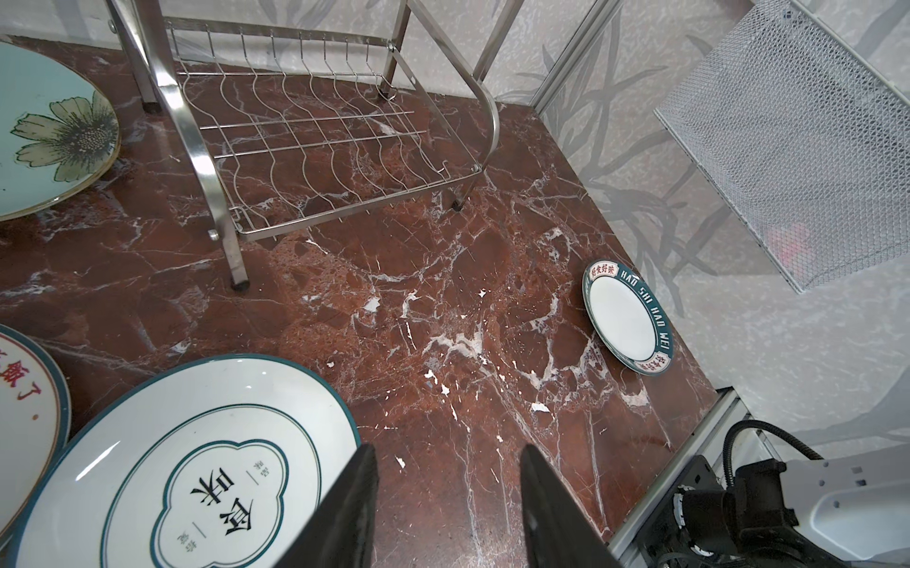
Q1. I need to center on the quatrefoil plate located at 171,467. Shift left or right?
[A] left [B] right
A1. A

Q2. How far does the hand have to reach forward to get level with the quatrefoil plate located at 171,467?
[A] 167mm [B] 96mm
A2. B

